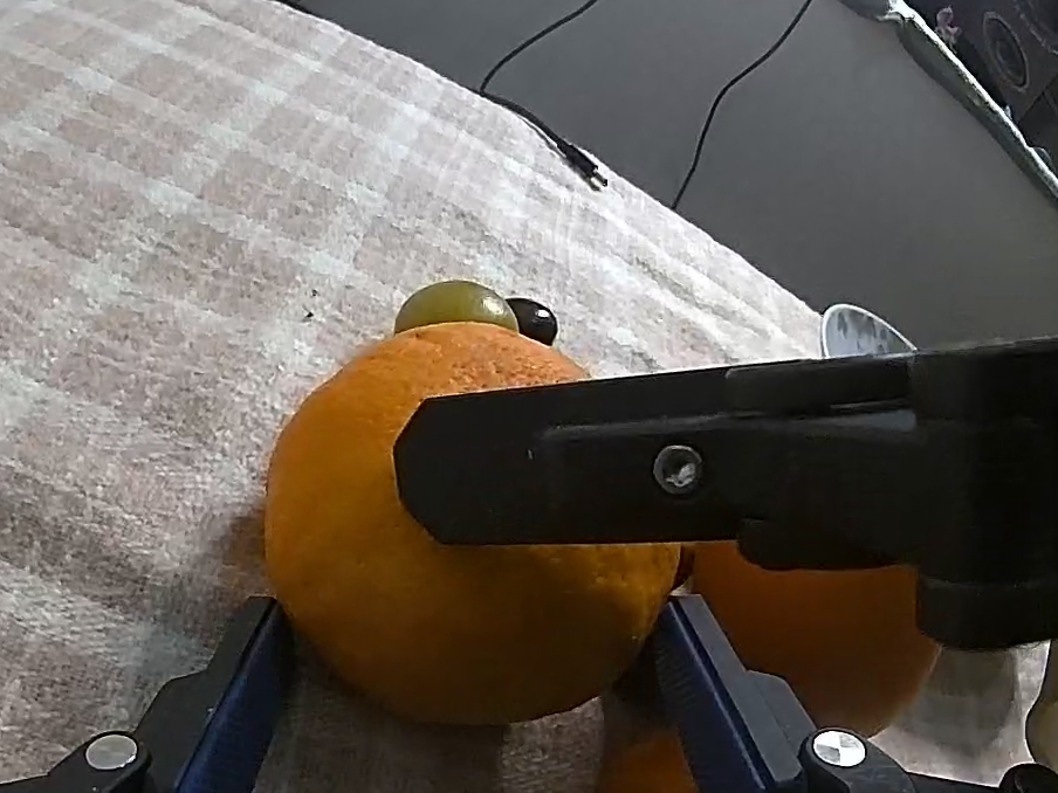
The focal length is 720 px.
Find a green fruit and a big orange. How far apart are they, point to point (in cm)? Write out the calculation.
Green fruit: at (440, 301), depth ≈ 16.9 cm
Big orange: at (446, 634), depth ≈ 9.6 cm
Gap in the image plane ≈ 5.8 cm
Depth gap = 16.9 − 9.6 = 7.3 cm
Straight-line distance = √(gap in the image plane² + depth gap²) = √(5.8² + 7.3²) = 9.3 cm
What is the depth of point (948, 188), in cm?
56.3
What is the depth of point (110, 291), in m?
0.149
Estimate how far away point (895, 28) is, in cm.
46.5
